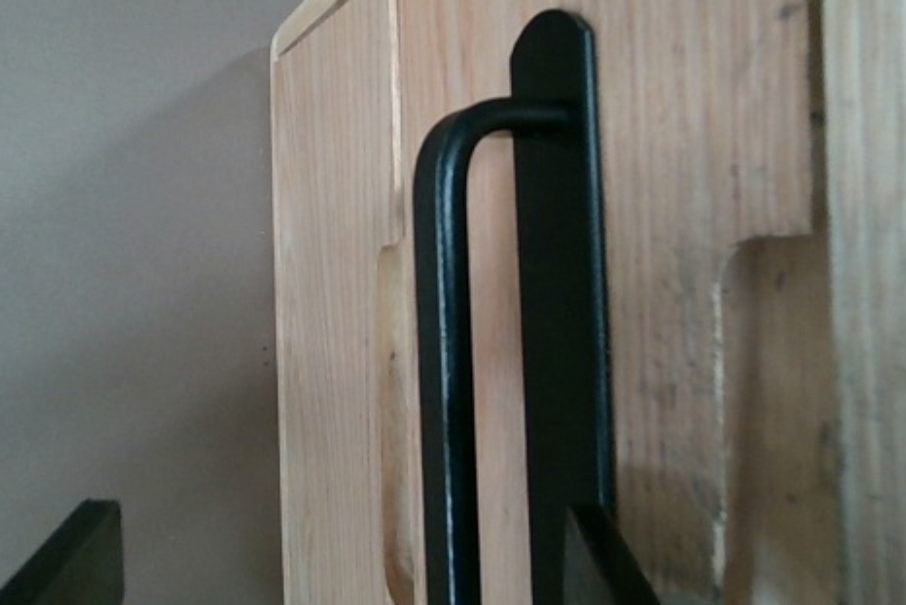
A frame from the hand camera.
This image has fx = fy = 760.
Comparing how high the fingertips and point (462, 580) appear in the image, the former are higher.
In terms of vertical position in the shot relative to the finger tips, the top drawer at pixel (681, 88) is further up.
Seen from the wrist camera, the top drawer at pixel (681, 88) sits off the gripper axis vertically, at 0.082 m up.
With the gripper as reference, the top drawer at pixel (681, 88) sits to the right.
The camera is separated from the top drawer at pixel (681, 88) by 0.127 m.
